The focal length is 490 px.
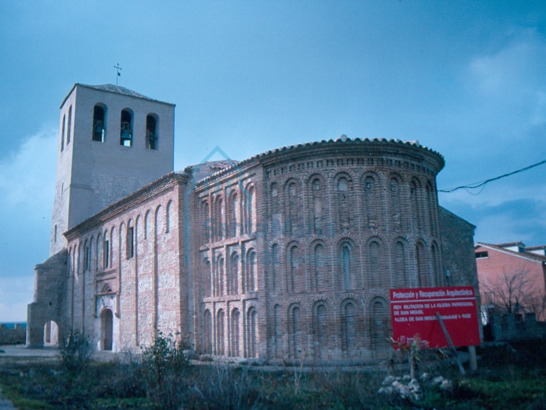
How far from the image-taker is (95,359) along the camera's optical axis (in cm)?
1873

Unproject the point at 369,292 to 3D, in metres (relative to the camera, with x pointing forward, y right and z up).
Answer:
(14.20, 2.83, -2.56)

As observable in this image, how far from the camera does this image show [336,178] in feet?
49.3

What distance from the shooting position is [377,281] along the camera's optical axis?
14.4m

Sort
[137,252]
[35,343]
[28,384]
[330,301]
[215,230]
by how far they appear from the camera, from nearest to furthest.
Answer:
[28,384] < [330,301] < [215,230] < [137,252] < [35,343]

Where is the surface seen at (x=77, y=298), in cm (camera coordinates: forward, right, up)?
(2830, -1143, -544)

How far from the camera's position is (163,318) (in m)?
19.1

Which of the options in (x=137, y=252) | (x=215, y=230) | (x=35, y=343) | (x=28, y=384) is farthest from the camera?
(x=35, y=343)

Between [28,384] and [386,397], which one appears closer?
[386,397]

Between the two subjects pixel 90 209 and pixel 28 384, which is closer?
pixel 28 384

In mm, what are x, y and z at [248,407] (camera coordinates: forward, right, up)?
(8512, -436, -3541)

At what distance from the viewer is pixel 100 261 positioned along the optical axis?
25.7 m

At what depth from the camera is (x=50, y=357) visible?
66.8 ft

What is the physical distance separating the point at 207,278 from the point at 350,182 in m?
6.61

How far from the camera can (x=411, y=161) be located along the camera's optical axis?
15.7m

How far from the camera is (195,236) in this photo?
18.6 metres

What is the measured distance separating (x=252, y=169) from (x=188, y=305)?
19.2 ft

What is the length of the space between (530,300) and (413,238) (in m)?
19.5

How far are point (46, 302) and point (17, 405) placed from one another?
2395cm

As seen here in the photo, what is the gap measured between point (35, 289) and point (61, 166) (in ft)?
26.2

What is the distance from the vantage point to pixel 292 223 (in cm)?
1529

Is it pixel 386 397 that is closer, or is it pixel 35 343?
pixel 386 397

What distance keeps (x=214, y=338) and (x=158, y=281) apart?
3.96 m
